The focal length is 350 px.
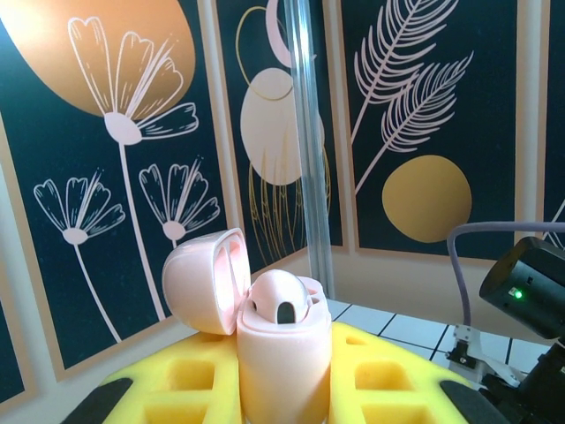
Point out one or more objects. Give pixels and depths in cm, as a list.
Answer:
- seated earbud (281,305): 6.9 cm

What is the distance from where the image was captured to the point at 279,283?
0.238 ft

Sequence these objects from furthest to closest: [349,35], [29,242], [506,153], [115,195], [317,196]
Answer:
[317,196] > [349,35] > [506,153] > [115,195] > [29,242]

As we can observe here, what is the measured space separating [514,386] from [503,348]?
302mm

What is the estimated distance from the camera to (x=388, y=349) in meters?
0.074

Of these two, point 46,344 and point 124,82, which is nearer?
point 46,344

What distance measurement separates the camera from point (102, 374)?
0.475 meters

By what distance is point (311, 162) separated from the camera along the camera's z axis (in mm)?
828

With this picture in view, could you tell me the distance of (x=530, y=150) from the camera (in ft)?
1.915

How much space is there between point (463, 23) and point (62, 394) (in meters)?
0.832

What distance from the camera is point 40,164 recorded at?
1.353 feet

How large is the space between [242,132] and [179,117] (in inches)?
5.68

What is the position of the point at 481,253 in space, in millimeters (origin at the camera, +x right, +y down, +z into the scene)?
(384, 77, 664)

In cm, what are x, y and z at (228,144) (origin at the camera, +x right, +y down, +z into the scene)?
(-9.8, -12.9, 64.8)

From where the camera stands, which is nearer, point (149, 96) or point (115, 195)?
point (115, 195)

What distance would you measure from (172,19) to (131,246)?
1.176 feet

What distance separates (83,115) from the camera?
44.9 centimetres

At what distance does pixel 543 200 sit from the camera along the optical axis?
588mm
